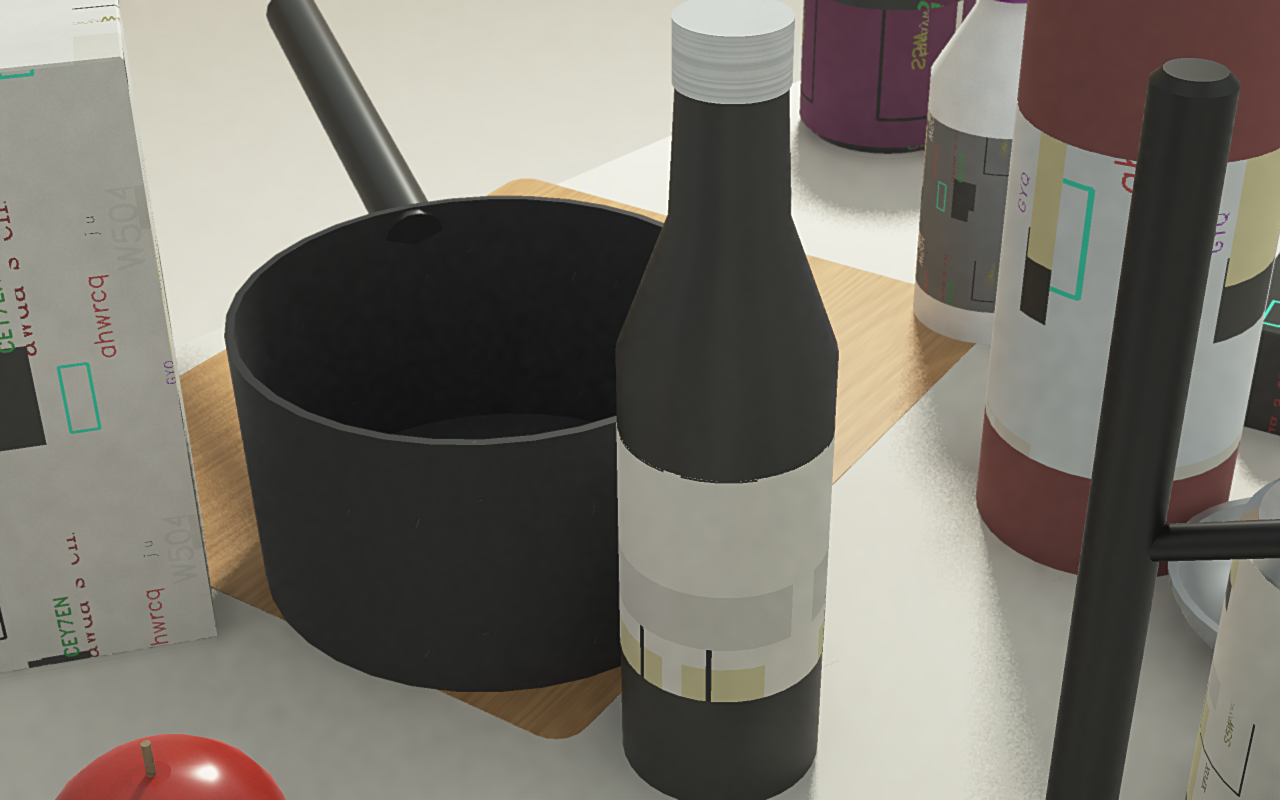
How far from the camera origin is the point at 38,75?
502 millimetres

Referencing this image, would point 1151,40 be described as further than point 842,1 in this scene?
No

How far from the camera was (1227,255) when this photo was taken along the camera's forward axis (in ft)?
1.880

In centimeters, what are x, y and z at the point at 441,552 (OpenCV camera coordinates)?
(-6.0, 4.6, 55.6)

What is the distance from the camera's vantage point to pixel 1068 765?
1.226 feet

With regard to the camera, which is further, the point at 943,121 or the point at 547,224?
the point at 943,121

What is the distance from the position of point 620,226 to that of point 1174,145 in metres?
0.379

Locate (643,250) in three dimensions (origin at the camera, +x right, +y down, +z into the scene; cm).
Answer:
(0.1, -5.4, 66.7)

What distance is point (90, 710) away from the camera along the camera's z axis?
1.906 ft

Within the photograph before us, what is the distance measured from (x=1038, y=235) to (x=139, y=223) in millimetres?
278

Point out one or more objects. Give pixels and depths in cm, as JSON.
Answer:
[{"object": "bottle", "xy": [725, 435], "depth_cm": 47.5}]

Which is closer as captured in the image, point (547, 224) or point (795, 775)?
point (795, 775)

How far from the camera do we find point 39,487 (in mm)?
565

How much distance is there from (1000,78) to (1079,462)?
7.03 inches

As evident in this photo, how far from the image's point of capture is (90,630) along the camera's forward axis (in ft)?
1.956

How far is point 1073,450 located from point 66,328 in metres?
0.323

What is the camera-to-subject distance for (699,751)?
1.745ft

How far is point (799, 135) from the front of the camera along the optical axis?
37.93 inches
